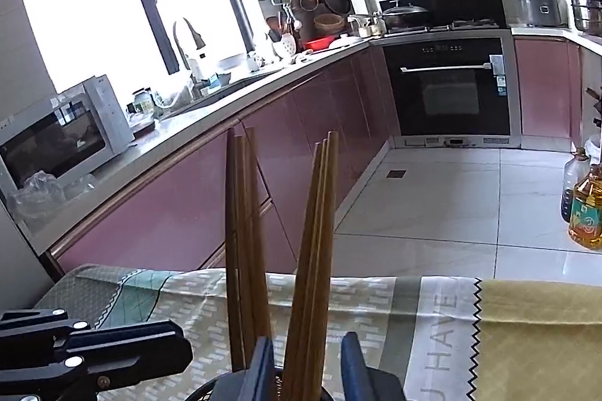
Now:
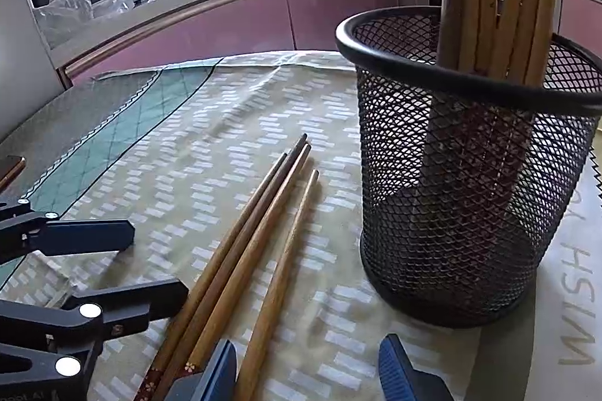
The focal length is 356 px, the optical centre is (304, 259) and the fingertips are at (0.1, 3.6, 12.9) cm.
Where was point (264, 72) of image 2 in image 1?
[196, 303]
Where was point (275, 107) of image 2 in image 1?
[202, 350]
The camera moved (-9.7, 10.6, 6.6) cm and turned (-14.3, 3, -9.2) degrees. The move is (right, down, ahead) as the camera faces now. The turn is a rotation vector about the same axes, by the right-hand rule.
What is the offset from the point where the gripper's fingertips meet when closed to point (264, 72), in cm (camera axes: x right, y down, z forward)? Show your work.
In image 1: (196, 303)
Lens distortion: too large to triangulate
Depth by eye: about 29.2 cm
Right of the camera: about -3.6 cm
Down from the camera: about -17.2 cm
Offset = (right, down, depth) - fingertips = (-3.6, -17.2, 29.2) - (0.1, 3.6, 12.9) = (-3.7, -20.8, 16.3) cm
Would the fingertips close on that exact spot? no
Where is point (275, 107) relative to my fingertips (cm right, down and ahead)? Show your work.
In image 1: (202, 350)
Lens distortion: too large to triangulate
Depth by eye: about 25.8 cm
Right of the camera: about -2.3 cm
Down from the camera: about -11.8 cm
Offset = (right, down, depth) - fingertips = (-2.3, -11.8, 25.8) - (0.1, 3.6, 12.9) = (-2.4, -15.4, 12.9) cm
Would the fingertips close on that exact spot? no
